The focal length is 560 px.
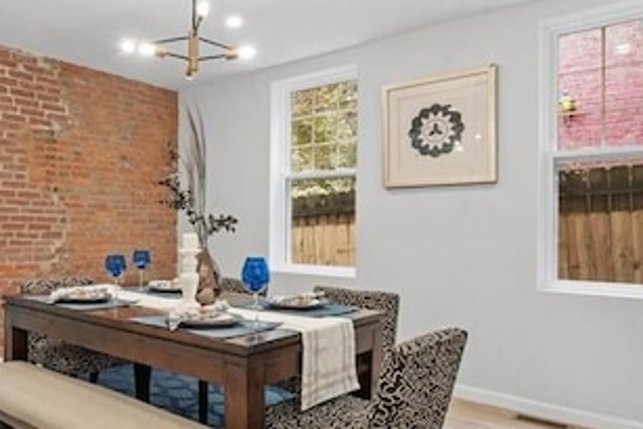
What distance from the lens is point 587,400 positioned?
353cm

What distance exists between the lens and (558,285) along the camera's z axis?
3719 millimetres

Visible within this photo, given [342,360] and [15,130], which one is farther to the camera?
[15,130]

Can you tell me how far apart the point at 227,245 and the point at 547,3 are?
297cm

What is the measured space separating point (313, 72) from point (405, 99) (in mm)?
885

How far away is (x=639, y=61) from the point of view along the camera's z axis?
11.8ft

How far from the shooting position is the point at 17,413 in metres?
1.76

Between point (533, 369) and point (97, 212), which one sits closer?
point (533, 369)

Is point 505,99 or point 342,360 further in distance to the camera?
point 505,99

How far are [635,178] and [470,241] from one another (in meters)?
0.92

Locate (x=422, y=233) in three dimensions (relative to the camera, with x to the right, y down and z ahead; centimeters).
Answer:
(63, 14, 407)

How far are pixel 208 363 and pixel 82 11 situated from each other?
105 inches

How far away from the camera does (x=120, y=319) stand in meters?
1.96

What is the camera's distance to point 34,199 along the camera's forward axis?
403cm

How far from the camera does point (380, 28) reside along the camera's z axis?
13.2 ft

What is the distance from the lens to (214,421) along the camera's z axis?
9.87 ft

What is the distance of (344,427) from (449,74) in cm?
280

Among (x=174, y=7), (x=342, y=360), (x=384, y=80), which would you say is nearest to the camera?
(x=342, y=360)

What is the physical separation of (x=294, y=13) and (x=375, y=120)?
102 cm

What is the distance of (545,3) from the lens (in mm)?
3704

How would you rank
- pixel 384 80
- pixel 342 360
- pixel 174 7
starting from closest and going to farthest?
pixel 342 360 < pixel 174 7 < pixel 384 80

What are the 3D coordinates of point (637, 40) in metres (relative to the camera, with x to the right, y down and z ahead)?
(1.67, -0.96, 3.60)

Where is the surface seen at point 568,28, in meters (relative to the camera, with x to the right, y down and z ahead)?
(1.38, -1.09, 3.73)
